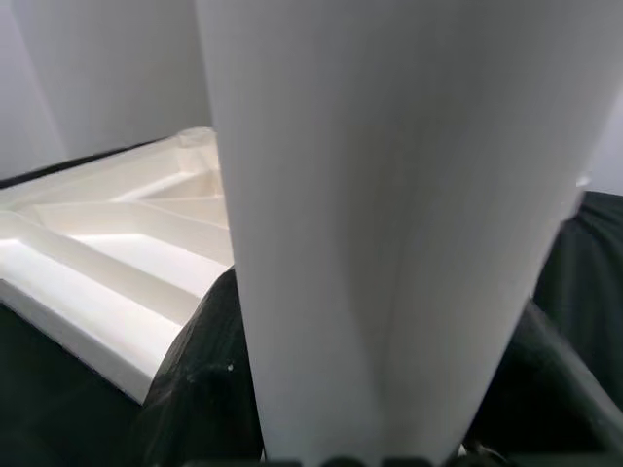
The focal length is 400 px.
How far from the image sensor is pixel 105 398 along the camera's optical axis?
0.187 m

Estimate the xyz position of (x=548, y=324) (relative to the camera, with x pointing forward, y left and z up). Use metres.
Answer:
(0.060, -0.037, -0.015)

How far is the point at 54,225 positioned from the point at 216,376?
336mm

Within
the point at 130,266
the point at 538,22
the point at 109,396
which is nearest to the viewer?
the point at 538,22

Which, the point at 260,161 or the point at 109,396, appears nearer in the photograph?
the point at 260,161

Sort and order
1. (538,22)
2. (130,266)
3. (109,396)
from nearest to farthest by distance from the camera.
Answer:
(538,22) → (109,396) → (130,266)

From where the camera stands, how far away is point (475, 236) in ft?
0.168

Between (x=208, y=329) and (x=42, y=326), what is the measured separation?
0.223 metres

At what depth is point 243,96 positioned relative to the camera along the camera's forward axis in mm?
48

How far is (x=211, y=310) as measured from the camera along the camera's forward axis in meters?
0.063

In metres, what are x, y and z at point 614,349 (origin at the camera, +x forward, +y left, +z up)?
(0.231, -0.179, -0.072)

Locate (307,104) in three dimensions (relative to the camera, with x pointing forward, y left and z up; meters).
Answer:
(0.045, 0.000, 0.014)

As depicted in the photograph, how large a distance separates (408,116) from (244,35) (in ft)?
0.067

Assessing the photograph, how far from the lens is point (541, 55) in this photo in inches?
1.63

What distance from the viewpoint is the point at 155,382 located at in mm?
57

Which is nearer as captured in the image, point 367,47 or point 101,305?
point 367,47

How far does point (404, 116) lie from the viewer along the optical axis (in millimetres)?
44

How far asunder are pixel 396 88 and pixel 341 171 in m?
0.011

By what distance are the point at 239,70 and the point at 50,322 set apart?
23.9 cm

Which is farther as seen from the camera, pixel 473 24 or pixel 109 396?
pixel 109 396

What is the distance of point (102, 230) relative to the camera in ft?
1.067

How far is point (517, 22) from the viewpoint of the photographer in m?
0.039

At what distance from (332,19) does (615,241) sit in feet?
1.333
